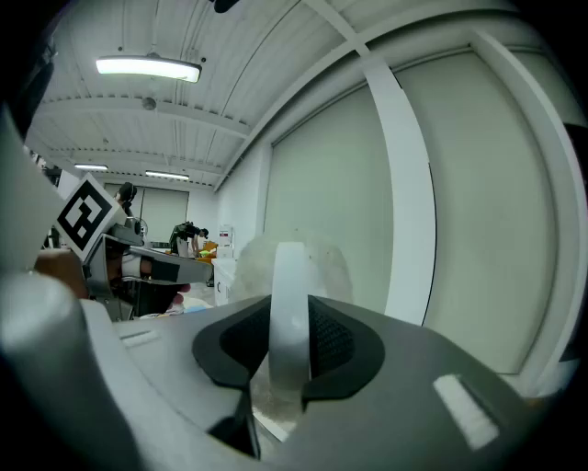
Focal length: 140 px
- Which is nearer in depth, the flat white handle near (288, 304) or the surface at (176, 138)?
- It's the flat white handle near (288, 304).
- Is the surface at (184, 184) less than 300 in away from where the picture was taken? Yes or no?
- yes
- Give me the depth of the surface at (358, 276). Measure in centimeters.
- Roughly 92.0 cm.
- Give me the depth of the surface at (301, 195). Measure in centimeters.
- 139.7 cm from the camera.
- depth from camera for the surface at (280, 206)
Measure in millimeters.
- 1669 mm from the camera.
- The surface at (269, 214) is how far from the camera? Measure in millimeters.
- It's 1854 mm away.
